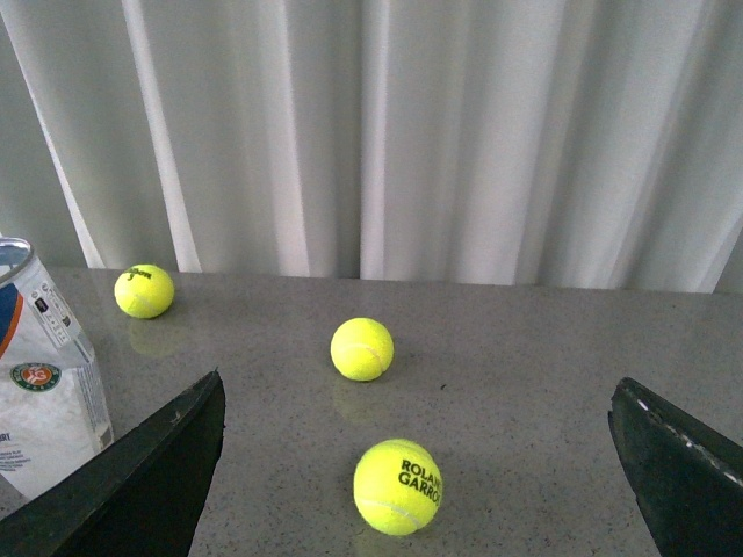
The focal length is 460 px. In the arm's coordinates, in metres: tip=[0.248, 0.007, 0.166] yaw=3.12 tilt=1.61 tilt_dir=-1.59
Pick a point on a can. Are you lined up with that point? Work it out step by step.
Can: at (47, 389)
Spot straight below the gripper: below the picture
Offset right in the picture ≈ -0.230 m
Offset up in the picture ≈ 0.160 m
Picture right, in the arm's axes = (cos(yaw), sin(yaw)) = (cos(3.12), sin(3.12)) = (-1.000, 0.022)
Picture up, in the arm's axes = (-sin(yaw), cos(yaw)) = (-0.022, -1.000)
Move = offset right · picture right + offset up · picture up = -0.230 · (-1.000, 0.022) + 0.160 · (-0.022, -1.000) = (0.226, -0.165) m
New position = tip + move = (0.248, 0.007) + (0.226, -0.165) = (0.474, -0.158) m
Distance to move = √(0.226² + (-0.165)²) = 0.280 m
Lined up (within 0.02 m)? 0.280 ≥ 0.02, so no
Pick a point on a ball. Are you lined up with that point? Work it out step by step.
Ball: at (396, 485)
Spot straight below the gripper: below the picture
Offset right in the picture ≈ 0.006 m
Offset up in the picture ≈ 0.149 m
Picture right, in the arm's axes = (cos(yaw), sin(yaw)) = (cos(3.12), sin(3.12)) = (-1.000, 0.022)
Picture up, in the arm's axes = (-sin(yaw), cos(yaw)) = (-0.022, -1.000)
Move = offset right · picture right + offset up · picture up = 0.006 · (-1.000, 0.022) + 0.149 · (-0.022, -1.000) = (-0.009, -0.149) m
New position = tip + move = (0.248, 0.007) + (-0.009, -0.149) = (0.239, -0.142) m
Distance to move = √((-0.009)² + (-0.149)²) = 0.149 m
Lined up (within 0.02 m)? 0.149 ≥ 0.02, so no
